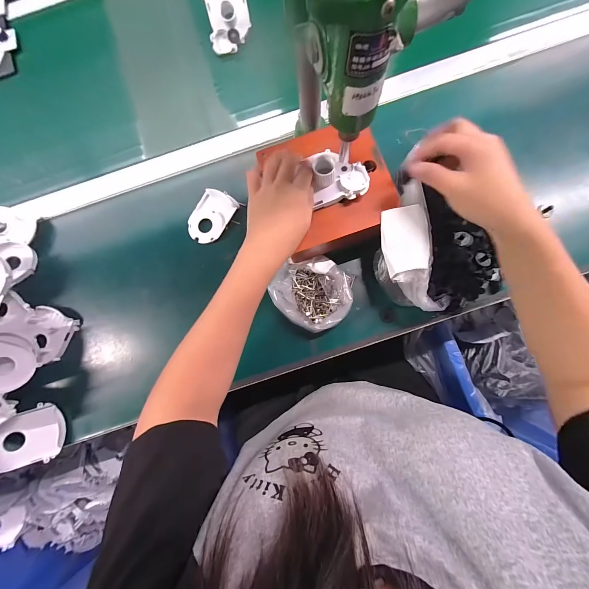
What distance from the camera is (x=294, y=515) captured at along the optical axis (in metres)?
0.205

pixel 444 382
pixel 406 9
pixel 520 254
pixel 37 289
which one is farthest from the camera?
pixel 444 382

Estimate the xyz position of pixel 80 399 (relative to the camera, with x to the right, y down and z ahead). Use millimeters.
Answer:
(-306, 151, 397)

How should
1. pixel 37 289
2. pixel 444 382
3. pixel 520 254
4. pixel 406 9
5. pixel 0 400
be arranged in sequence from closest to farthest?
pixel 406 9 < pixel 520 254 < pixel 0 400 < pixel 37 289 < pixel 444 382

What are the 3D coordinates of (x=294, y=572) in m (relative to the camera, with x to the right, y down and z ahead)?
(0.000, 0.169, 0.167)

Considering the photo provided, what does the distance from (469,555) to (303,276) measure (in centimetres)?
30.3

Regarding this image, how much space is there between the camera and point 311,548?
180 mm

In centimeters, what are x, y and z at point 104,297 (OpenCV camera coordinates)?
(-28.8, 0.5, 41.9)

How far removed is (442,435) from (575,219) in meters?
0.392

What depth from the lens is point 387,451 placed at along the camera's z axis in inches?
10.33

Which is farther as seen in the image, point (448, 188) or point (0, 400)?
point (0, 400)

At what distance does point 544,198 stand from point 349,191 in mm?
330

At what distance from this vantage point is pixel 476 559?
0.171 m

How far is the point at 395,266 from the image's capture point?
1.041 feet

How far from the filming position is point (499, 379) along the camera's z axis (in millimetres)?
569

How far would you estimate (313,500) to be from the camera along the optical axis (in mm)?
213

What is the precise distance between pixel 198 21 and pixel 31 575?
3.632 feet

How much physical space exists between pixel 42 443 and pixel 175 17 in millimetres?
714

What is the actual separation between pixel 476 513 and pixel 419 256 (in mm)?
226

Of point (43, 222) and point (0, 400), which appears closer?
point (0, 400)

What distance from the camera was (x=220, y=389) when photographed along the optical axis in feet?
0.988

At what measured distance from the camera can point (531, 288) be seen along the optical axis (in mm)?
267

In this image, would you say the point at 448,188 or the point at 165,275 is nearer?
the point at 448,188
